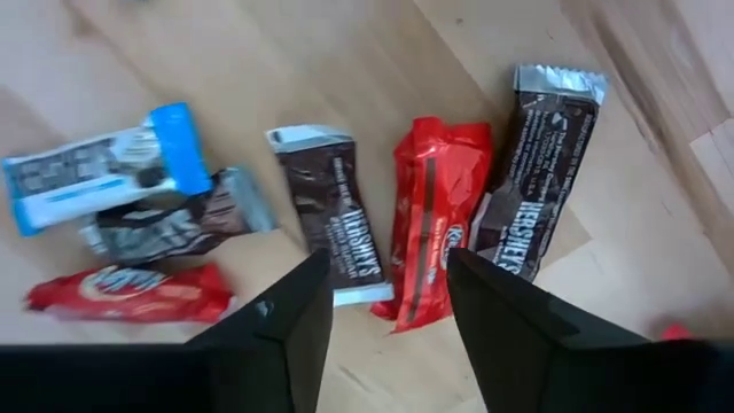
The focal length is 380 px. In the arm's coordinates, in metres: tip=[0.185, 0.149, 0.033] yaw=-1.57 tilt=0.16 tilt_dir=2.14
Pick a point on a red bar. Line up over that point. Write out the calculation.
Red bar: pixel (430, 218)
Spot straight below the gripper: (403, 228)
Gap right in the picture ≈ 0.009 m
Gap up in the picture ≈ 0.004 m
Picture right, in the arm's axes = (cos(yaw), sin(yaw)) = (cos(-1.57), sin(-1.57)) = (0.001, -1.000)
Picture up, in the arm's axes = (-sin(yaw), cos(yaw)) = (1.000, 0.001)
Move = gap right * picture right + gap up * picture up = 0.009 * (0.001, -1.000) + 0.004 * (1.000, 0.001) = (0.004, -0.009) m
New position = tip + move = (0.185, 0.149) + (0.004, -0.009) = (0.189, 0.140) m
Distance to move = sqrt(0.004^2 + (-0.009)^2) = 0.010 m
Lined up already (within 0.02 m)? 0.010 < 0.02, so yes
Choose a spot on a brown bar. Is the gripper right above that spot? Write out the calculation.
Brown bar: pixel (338, 230)
Spot straight below the gripper: (403, 228)
Gap right in the picture ≈ -0.024 m
Gap up in the picture ≈ -0.007 m
Picture right, in the arm's axes = (cos(yaw), sin(yaw)) = (cos(-1.57), sin(-1.57)) = (0.001, -1.000)
Picture up, in the arm's axes = (-sin(yaw), cos(yaw)) = (1.000, 0.001)
Move = gap right * picture right + gap up * picture up = -0.024 * (0.001, -1.000) + (-0.007) * (1.000, 0.001) = (-0.007, 0.024) m
New position = tip + move = (0.185, 0.149) + (-0.007, 0.024) = (0.178, 0.173) m
Distance to move = sqrt((-0.007)^2 + 0.024^2) = 0.025 m
Lined up (within 0.02 m)? 0.025 >= 0.02, so no
